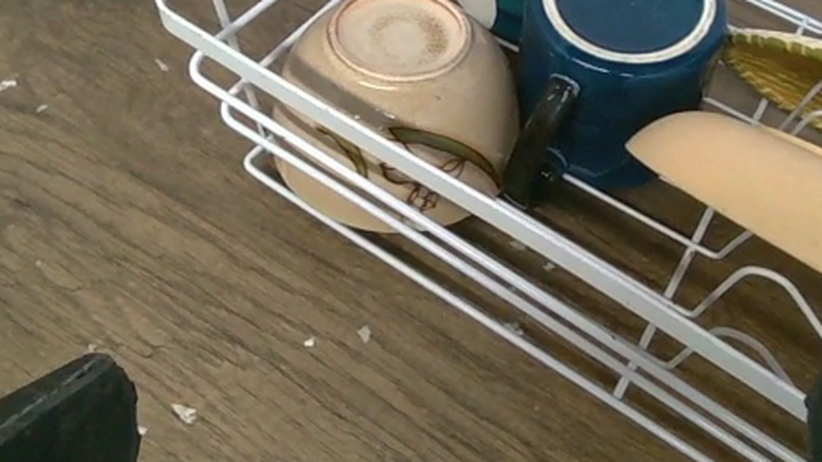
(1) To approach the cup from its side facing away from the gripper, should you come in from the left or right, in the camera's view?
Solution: Right
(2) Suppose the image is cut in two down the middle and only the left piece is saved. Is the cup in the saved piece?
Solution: No
